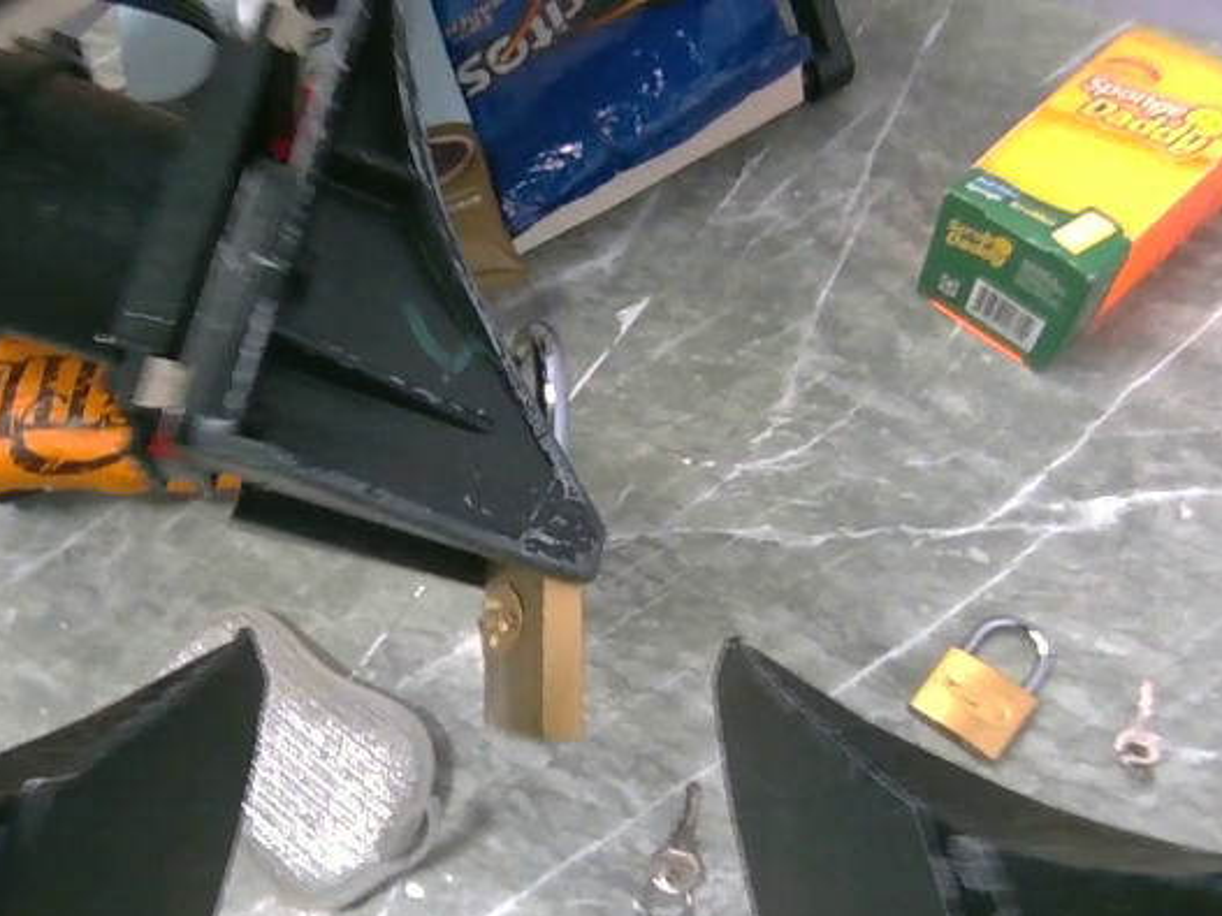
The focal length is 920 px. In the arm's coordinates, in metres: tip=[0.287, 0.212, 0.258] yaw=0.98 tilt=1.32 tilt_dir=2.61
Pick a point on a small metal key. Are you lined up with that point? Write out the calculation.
Small metal key: at (673, 880)
Going straight down, the gripper lands at: (551, 743)
Gap right in the image ≈ 0.012 m
Gap up in the image ≈ -0.011 m
Image right, in the arm's axes = (cos(yaw), sin(yaw)) = (cos(0.98), sin(0.98)) = (0.557, 0.830)
Image up, in the arm's axes = (-sin(yaw), cos(yaw)) = (-0.830, 0.557)
Move = gap right × image right + gap up × image up = 0.012 × (0.557, 0.830) + (-0.011) × (-0.830, 0.557) = (0.016, 0.004) m
Goal = tip + move = (0.287, 0.212) + (0.016, 0.004) = (0.303, 0.216) m
Length of the move = √(0.016² + 0.004²) = 0.016 m
Lined up (within 0.02 m)? 0.016 < 0.02, so yes
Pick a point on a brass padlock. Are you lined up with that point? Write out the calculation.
Brass padlock: at (968, 696)
Going straight down, the gripper lands at: (551, 743)
Gap right in the image ≈ 0.131 m
Gap up in the image ≈ 0.053 m
Image right, in the arm's axes = (cos(yaw), sin(yaw)) = (cos(0.98), sin(0.98)) = (0.557, 0.830)
Image up, in the arm's axes = (-sin(yaw), cos(yaw)) = (-0.830, 0.557)
Move = gap right × image right + gap up × image up = 0.131 × (0.557, 0.830) + 0.053 × (-0.830, 0.557) = (0.029, 0.138) m
Goal = tip + move = (0.287, 0.212) + (0.029, 0.138) = (0.316, 0.350) m
Length of the move = √(0.029² + 0.138²) = 0.141 m
Lined up (within 0.02 m)? 0.141 ≥ 0.02, so no
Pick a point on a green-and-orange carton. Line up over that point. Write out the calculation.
Green-and-orange carton: at (1095, 186)
Going straight down, the gripper lands at: (551, 743)
Gap right in the image ≈ 0.205 m
Gap up in the image ≈ 0.246 m
Image right, in the arm's axes = (cos(yaw), sin(yaw)) = (cos(0.98), sin(0.98)) = (0.557, 0.830)
Image up, in the arm's axes = (-sin(yaw), cos(yaw)) = (-0.830, 0.557)
Move = gap right × image right + gap up × image up = 0.205 × (0.557, 0.830) + 0.246 × (-0.830, 0.557) = (-0.090, 0.307) m
Goal = tip + move = (0.287, 0.212) + (-0.090, 0.307) = (0.197, 0.519) m
Length of the move = √((-0.090)² + 0.307²) = 0.320 m
Lined up before the move (within 0.02 m)? 0.320 ≥ 0.02, so no
